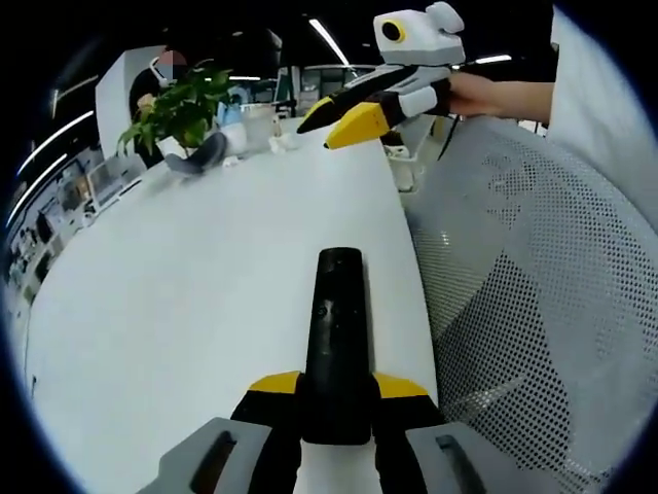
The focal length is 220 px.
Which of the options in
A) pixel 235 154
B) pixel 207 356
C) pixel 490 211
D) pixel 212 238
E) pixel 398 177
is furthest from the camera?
pixel 398 177

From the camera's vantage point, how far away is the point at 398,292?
0.174 metres

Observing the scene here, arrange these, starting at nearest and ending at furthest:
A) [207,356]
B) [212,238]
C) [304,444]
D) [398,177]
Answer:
[304,444] < [207,356] < [212,238] < [398,177]

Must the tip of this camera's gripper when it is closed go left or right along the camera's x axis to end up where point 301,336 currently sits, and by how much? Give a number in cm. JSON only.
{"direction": "left", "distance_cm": 2.5}

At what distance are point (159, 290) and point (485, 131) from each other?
385 millimetres

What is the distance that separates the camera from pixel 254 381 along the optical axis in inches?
4.80

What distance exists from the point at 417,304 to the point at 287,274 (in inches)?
4.53

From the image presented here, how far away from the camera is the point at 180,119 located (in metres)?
0.344

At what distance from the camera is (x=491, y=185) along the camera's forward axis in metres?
0.159

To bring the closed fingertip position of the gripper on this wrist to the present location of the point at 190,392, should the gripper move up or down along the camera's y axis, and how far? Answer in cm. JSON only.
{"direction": "down", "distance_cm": 4.1}

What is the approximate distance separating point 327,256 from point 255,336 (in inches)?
3.32

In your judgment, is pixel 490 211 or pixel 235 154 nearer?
pixel 490 211

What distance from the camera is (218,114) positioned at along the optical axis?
0.408 m

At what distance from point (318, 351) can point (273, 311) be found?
6.0 cm

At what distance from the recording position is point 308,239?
22.6 cm

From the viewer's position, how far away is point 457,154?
0.642 ft

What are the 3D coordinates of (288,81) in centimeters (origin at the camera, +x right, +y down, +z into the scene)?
(-38.8, -136.9, 116.6)

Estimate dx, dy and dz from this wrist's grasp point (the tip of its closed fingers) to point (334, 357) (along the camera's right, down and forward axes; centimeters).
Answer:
(-0.1, 0.1, -1.0)

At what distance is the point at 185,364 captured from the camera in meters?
0.123

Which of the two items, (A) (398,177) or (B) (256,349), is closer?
(B) (256,349)

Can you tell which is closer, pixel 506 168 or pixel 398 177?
pixel 506 168

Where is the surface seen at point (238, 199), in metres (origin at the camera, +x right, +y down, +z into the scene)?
(-0.161, -0.103, 0.305)

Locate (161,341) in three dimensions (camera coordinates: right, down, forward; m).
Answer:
(-0.156, 0.067, 0.134)

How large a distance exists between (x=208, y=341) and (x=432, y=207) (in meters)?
0.257

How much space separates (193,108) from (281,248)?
0.504 m

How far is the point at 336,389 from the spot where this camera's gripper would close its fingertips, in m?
0.028

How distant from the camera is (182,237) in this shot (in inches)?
9.46
